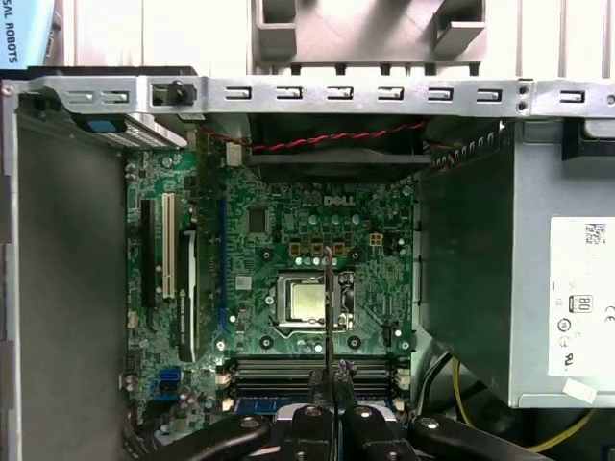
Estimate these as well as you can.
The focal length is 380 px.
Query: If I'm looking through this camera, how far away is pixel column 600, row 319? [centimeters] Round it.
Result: ~18 cm
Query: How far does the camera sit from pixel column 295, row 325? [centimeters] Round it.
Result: ~32 cm
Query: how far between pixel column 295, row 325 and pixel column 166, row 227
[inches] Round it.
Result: ~5 in
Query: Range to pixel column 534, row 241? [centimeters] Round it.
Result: ~18 cm
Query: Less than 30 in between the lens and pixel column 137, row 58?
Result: yes
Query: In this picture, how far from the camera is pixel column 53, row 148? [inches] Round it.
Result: ~9 in
